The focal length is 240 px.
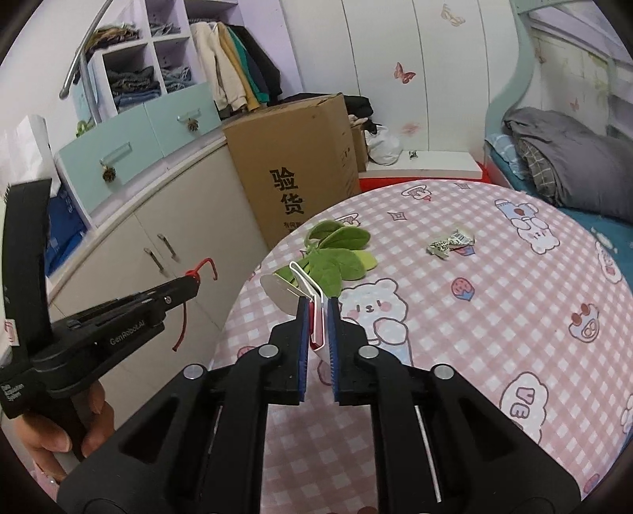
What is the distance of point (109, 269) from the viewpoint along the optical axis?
50.5cm

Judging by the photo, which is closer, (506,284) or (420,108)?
(506,284)

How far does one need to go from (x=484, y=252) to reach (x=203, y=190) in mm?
917

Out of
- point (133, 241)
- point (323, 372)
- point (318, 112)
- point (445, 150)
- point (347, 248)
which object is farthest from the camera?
point (445, 150)

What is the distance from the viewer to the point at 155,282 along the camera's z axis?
66.9 cm

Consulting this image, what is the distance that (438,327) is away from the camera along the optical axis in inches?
7.92

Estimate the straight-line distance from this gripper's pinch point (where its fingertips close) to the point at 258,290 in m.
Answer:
0.179

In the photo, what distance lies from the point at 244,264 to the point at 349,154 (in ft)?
2.299

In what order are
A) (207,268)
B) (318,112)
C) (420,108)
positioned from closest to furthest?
(318,112) < (207,268) < (420,108)

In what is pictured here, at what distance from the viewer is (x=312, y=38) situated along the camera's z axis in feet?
3.486

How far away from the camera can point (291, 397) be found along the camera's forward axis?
6.5 cm

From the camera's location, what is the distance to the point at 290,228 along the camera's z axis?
1.130m

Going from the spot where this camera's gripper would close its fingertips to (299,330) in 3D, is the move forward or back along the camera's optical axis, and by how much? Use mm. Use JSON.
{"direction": "back", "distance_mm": 35}

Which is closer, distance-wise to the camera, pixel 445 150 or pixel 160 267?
pixel 160 267

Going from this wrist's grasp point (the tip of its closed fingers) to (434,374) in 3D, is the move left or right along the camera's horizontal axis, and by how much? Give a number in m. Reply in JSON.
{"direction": "right", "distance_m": 0.037}

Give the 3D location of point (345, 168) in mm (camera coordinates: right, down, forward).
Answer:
(110, -302, 950)

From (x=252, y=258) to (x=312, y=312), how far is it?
1116 millimetres

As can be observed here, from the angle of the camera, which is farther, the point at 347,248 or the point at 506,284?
the point at 347,248

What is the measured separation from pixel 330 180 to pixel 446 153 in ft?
2.841

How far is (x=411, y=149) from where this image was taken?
4.510ft

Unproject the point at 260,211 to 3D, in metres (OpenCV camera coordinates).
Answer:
(-0.269, -0.151, 1.117)

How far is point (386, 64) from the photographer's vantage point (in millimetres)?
1074

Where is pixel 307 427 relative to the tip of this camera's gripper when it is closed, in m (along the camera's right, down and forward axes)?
(-0.010, 0.112, 0.027)

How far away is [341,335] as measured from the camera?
3.60 inches

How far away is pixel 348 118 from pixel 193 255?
0.877 metres

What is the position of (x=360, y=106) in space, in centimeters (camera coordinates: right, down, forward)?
(23.0, -73.9, 115.8)

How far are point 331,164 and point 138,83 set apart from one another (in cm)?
83.2
